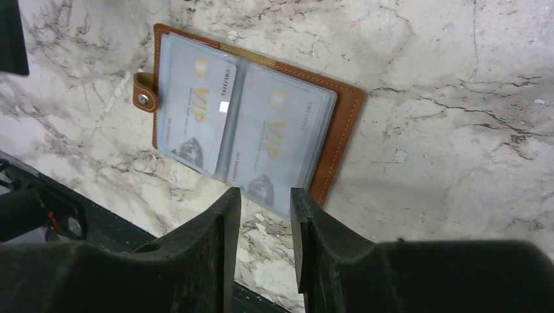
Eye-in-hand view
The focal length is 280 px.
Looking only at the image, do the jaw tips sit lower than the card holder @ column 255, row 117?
yes
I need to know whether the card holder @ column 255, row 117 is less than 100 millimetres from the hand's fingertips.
yes
